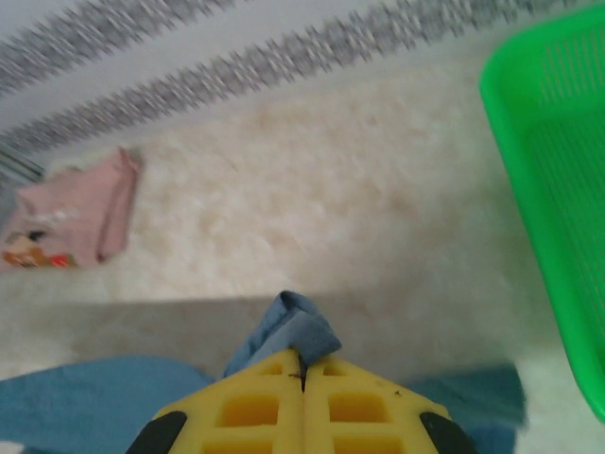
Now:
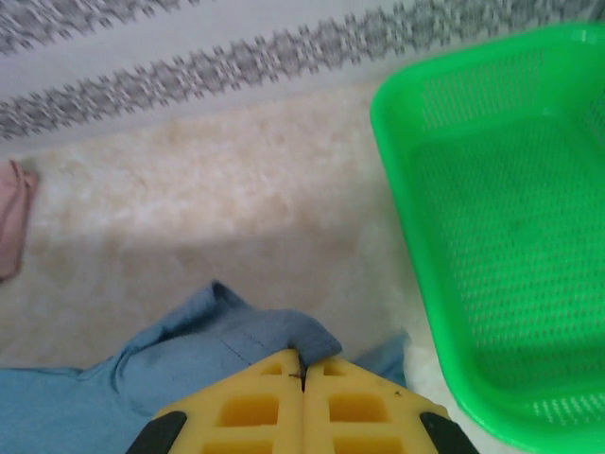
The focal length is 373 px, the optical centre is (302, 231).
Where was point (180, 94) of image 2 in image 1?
[271, 78]
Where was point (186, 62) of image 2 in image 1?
[279, 45]
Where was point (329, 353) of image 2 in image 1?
on the gripper
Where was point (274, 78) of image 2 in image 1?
[367, 57]
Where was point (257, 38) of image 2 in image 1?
[351, 14]
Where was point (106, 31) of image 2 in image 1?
[207, 19]
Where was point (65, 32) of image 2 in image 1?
[171, 23]
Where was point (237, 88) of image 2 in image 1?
[328, 69]
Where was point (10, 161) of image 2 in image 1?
[120, 148]
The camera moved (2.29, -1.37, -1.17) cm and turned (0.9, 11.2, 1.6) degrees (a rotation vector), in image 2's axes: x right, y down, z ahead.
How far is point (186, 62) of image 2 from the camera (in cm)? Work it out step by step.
In image 1: (279, 45)
Lens distortion: small
With the camera's turn undone = (279, 45) rotated by (-0.9, -11.2, -1.6) degrees = (199, 48)
Disparity in y = 48 - 62 = -14 px
Pixels from centre = 48 - 231 = -183 px
Depth = (focal length * move down - pixels from centre * move ahead) / disparity = (373 * (-1.37) - (-183) * (-1.17)) / (-14) = (-511.01 - 214.11) / (-14) = -725.12 / (-14) = 51.8 cm
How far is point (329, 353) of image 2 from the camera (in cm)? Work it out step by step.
In image 1: it moves with the camera, so can't triangulate
Depth: about 8.8 cm
